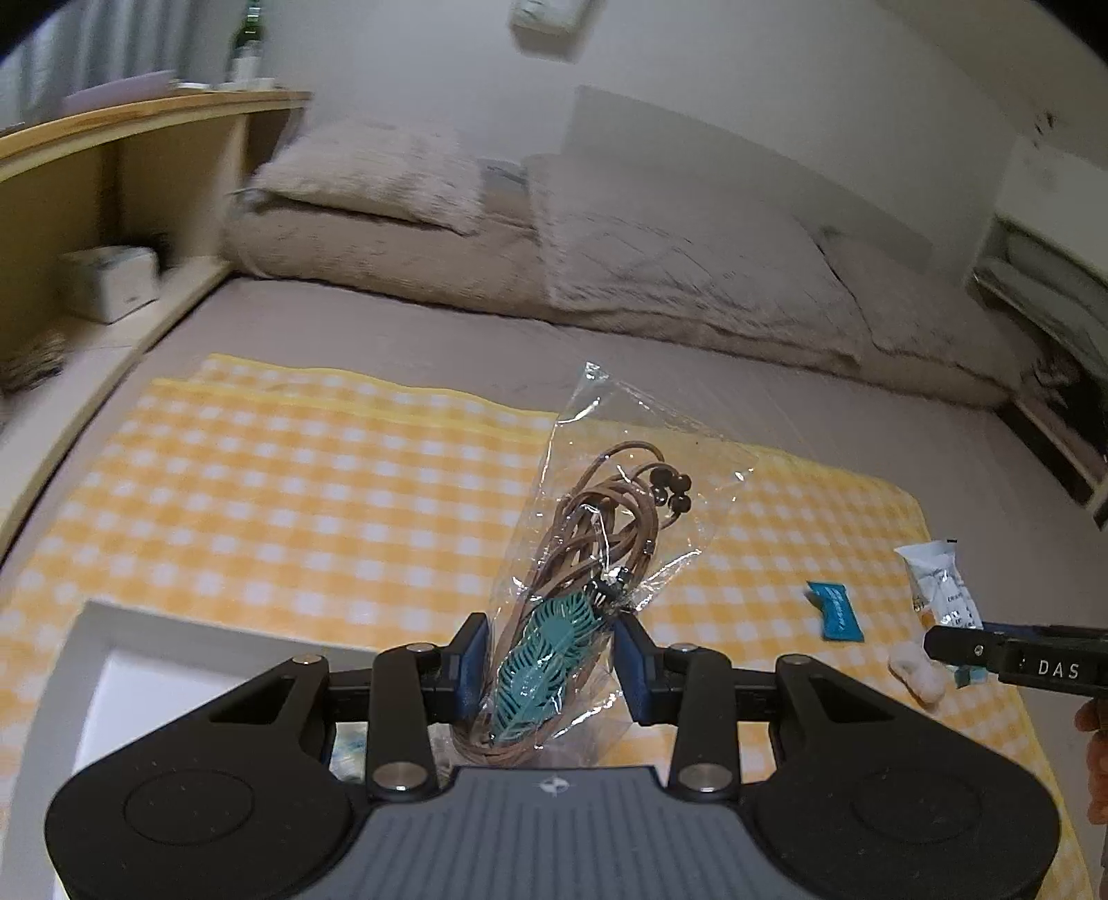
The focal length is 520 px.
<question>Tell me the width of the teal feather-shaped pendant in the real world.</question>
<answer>1.7 centimeters</answer>
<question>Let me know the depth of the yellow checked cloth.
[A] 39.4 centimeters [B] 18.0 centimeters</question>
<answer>A</answer>
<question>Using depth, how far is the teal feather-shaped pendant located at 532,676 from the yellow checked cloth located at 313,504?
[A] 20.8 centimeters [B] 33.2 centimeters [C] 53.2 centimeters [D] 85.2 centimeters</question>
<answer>B</answer>
